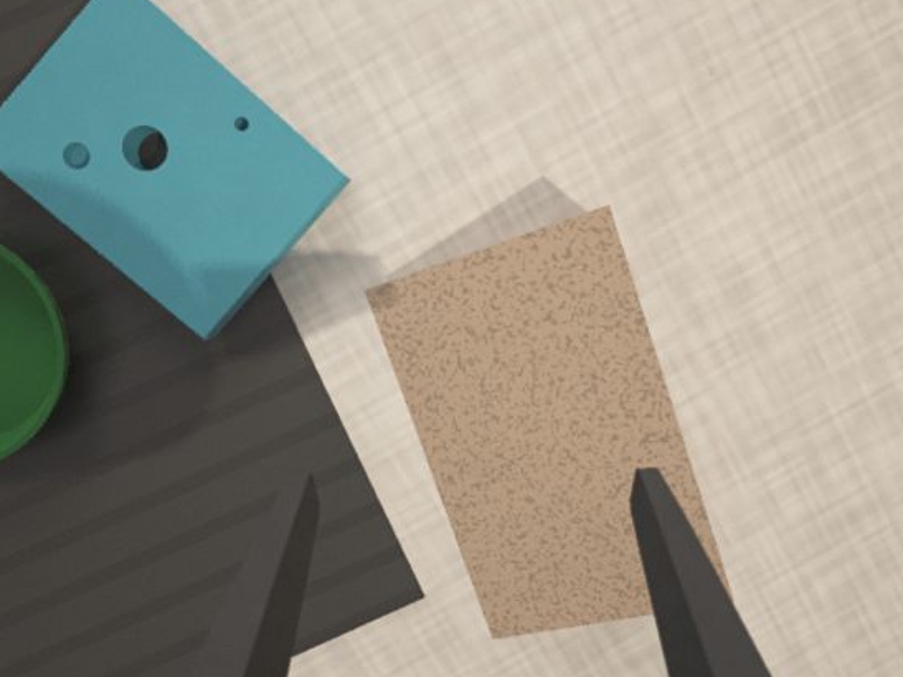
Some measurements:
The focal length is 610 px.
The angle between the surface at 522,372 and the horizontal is 18°.
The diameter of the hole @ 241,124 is 0.004 m.
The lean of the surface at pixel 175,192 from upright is 90°.
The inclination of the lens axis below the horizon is 83°.
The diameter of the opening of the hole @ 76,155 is 0.008 m.
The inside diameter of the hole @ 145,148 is 0.014 m.
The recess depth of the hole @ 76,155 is 0.004 m.
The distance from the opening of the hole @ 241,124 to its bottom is 0.005 m.
